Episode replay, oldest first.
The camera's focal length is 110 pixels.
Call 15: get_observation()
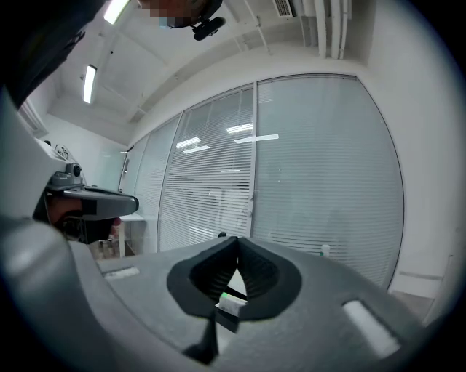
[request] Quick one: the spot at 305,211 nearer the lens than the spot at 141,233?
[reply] yes
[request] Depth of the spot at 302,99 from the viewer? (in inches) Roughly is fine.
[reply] approximately 26 inches
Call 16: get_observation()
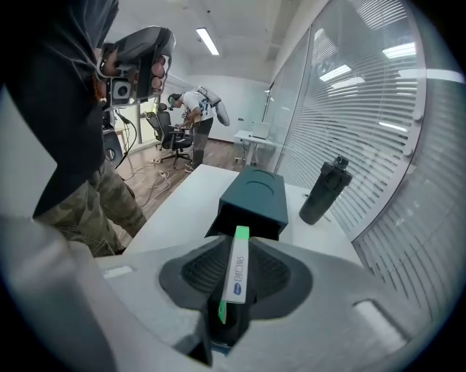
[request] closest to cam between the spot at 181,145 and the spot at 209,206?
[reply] the spot at 209,206
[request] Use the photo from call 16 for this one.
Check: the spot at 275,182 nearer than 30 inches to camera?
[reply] yes
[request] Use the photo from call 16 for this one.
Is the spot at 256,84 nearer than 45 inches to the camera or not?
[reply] no
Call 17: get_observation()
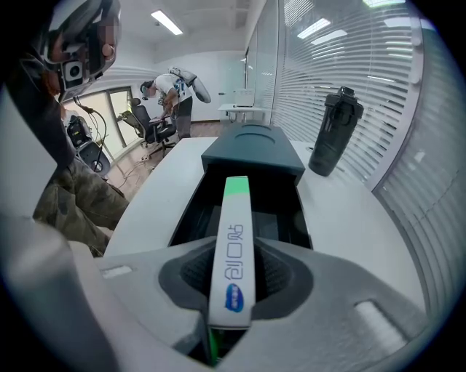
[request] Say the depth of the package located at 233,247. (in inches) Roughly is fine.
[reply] approximately 3 inches
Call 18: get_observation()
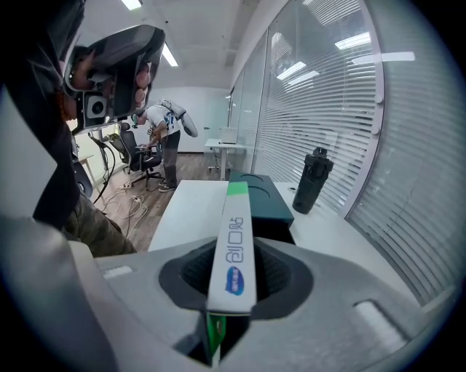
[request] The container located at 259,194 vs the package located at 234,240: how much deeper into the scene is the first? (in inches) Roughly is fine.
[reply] approximately 8 inches
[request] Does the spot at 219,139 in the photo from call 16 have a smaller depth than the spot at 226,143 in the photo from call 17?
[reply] no
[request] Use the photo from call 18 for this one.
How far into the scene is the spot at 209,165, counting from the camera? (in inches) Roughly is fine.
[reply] approximately 118 inches
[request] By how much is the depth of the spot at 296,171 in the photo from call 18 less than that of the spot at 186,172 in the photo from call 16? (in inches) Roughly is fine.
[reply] 50 inches
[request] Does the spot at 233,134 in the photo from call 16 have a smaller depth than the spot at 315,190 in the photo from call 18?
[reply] no
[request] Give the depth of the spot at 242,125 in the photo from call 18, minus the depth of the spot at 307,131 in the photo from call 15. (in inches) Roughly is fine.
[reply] 43 inches
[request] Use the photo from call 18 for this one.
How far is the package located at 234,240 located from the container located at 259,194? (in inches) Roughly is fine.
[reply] approximately 9 inches
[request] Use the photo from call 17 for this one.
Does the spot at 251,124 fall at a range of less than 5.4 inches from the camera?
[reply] no
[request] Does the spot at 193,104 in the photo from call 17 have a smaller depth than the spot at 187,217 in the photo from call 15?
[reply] no
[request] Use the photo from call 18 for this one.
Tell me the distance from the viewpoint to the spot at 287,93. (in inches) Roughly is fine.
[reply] approximately 24 inches
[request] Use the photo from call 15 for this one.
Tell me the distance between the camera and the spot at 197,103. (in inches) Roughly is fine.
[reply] approximately 48 inches
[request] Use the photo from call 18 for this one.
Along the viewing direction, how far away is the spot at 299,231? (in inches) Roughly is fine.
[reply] approximately 10 inches
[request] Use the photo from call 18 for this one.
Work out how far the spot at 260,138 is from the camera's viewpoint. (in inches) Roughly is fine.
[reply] approximately 43 inches
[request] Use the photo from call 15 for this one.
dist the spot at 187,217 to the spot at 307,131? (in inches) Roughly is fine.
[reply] approximately 46 inches
